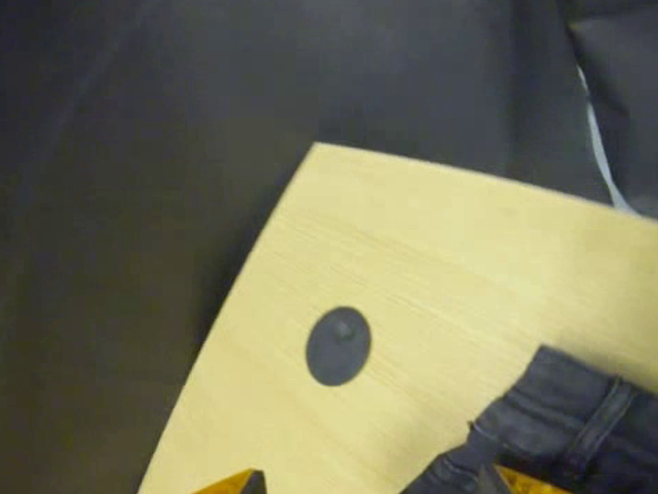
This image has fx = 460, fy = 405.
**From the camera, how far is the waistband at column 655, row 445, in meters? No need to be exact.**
0.12

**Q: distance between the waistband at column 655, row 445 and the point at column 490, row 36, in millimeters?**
411

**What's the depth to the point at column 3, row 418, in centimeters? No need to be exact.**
24

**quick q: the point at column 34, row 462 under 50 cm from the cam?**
yes

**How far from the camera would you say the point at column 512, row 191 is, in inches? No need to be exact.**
9

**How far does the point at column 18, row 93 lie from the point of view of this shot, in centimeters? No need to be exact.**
20

